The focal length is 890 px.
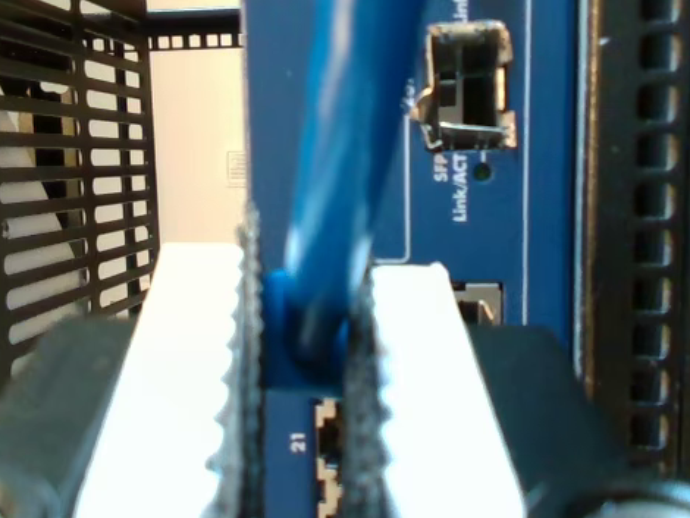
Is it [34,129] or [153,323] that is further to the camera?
[34,129]

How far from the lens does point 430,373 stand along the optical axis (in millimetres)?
85

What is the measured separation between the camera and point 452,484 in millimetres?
70

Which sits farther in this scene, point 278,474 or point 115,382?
point 278,474

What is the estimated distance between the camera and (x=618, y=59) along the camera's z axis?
11.0 centimetres

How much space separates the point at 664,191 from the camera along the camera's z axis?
11.3cm

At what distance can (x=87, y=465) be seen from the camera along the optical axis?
0.233 feet

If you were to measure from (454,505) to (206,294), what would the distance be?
42 mm

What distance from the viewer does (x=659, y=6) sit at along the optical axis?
0.109m

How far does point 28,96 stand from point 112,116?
0.100 m

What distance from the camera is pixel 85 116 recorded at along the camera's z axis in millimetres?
449

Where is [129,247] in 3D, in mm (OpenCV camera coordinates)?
(-122, -7, 505)

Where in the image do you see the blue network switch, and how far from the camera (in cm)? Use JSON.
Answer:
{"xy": [554, 261], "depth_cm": 12.5}

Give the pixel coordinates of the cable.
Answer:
[339, 115]

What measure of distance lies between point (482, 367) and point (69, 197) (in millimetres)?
372

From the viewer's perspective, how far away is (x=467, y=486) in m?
0.070

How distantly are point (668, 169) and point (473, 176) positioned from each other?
2.6cm

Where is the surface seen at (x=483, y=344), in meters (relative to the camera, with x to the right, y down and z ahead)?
(0.014, 0.009, 0.091)

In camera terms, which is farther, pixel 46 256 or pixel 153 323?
pixel 46 256
